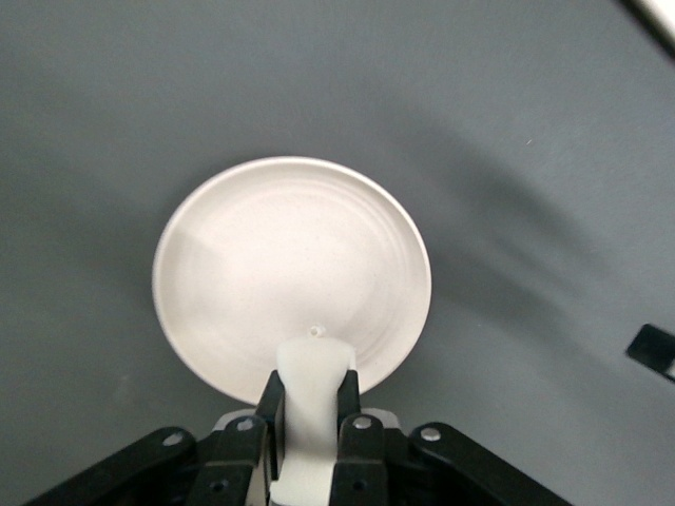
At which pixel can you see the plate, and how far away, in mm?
[290,269], 314 mm

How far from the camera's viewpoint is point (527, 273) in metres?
0.333

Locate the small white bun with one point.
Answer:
[313,380]

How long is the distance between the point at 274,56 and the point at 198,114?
0.065 metres

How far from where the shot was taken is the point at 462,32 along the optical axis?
27.2 cm

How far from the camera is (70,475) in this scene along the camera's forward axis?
37.6 centimetres

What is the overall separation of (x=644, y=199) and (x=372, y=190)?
8.61 inches

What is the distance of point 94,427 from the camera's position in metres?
0.360

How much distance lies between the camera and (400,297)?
0.319 meters

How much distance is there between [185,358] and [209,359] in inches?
0.81

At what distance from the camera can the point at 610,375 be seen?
371mm

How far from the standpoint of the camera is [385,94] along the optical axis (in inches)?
11.13

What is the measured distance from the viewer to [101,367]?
341 millimetres

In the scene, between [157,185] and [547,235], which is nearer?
[157,185]

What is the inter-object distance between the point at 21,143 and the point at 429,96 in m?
0.286

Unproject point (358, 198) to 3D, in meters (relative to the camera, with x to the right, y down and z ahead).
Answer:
(0.012, -0.042, 0.295)

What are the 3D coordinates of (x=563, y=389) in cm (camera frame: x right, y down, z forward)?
(20.5, 12.2, 37.3)

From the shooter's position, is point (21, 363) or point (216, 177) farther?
point (21, 363)

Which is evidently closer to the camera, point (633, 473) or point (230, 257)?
point (230, 257)
